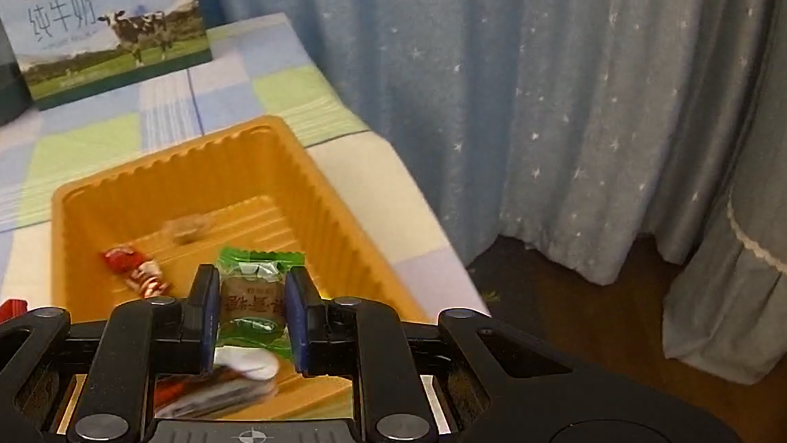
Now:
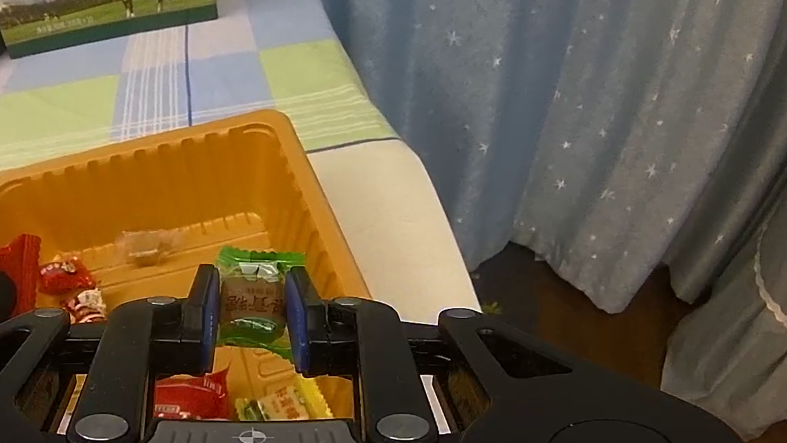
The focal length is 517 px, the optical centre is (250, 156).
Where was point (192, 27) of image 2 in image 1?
[193, 69]
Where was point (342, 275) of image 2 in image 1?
[335, 209]
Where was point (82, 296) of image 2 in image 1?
[143, 266]
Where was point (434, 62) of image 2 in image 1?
[402, 77]
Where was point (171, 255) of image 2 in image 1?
[208, 232]
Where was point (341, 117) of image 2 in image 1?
[326, 120]
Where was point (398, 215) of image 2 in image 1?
[376, 183]
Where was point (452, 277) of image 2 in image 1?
[422, 218]
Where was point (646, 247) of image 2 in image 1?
[625, 215]
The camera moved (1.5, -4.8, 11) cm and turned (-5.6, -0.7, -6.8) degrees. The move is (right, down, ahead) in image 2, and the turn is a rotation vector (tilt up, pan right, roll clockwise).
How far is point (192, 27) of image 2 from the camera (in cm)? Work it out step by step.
Match in image 1: (193, 69)
Lens distortion: small
Corrected for the turn = (193, 69) rotated by (5.6, 0.7, 6.8) degrees = (212, 10)
Disparity in x = 212 - 192 = 20 px
Pixels from centre = 212 - 250 = -38 px
Depth = (focal length * move right - pixels from centre * move ahead) / disparity = (517 * 1.5 - (-38) * 11) / 20 = (775.5 - (-418)) / 20 = 1193.5 / 20 = 59.7 cm
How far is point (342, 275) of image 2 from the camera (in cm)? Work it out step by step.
Match in image 1: (335, 209)
Lens distortion: small
Corrected for the turn = (335, 209) rotated by (5.6, 0.7, 6.8) degrees = (337, 168)
Disparity in y = 168 - 275 = -107 px
Pixels from centre = 168 - 156 = 12 px
Depth = (focal length * move down - pixels from centre * move ahead) / disparity = (517 * (-4.8) - 12 * 11) / (-107) = (-2481.6 - 132) / (-107) = -2613.6 / (-107) = 24.4 cm
